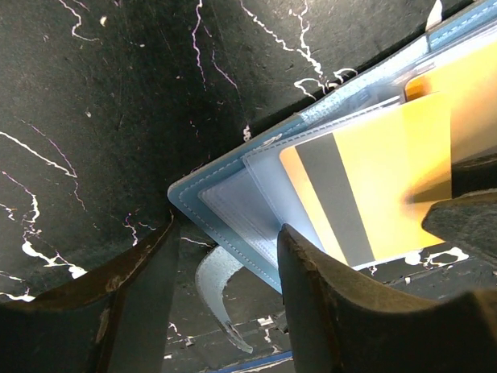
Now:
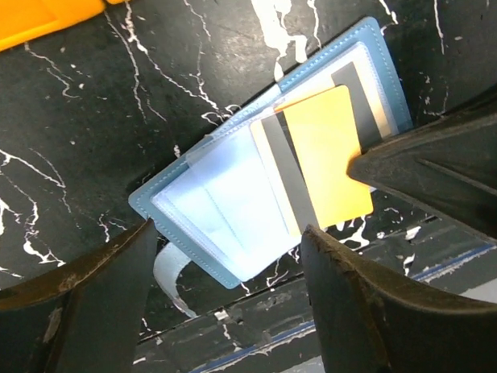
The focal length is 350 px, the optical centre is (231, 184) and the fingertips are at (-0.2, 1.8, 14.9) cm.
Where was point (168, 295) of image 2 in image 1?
[209, 304]
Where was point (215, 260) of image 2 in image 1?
[272, 267]
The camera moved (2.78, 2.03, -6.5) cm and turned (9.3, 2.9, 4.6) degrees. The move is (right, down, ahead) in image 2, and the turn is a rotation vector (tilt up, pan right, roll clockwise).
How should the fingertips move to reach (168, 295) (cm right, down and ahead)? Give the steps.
In image 1: (209, 304)
Lens distortion: small
Without the rotation = (209, 304) rotated by (-9.3, -2.9, -4.6) degrees = (202, 375)
Parallax in y = 375 - 295 = 80 px
Pixels from centre = 375 - 184 = 191 px
Depth = (focal length * move down - pixels from centre * move ahead) / parallax = (350 * 2.03 - 191 * (-6.5)) / 80 = (710.5 - (-1241.5)) / 80 = 1952 / 80 = 24.4 cm
Right of the camera = (x - centre x) * depth / focal length = (168 - 231) * 24.4 / 350 = -4.4 cm
Down from the camera = (y - centre y) * depth / focal length = (295 - 184) * 24.4 / 350 = 7.7 cm
From the fingertips = (right, down, depth) - fingertips = (-4.4, 7.7, 24.4) - (-0.2, 1.8, 14.9) = (-4.2, 5.9, 9.5) cm
Would closing now pinch that exact spot? no
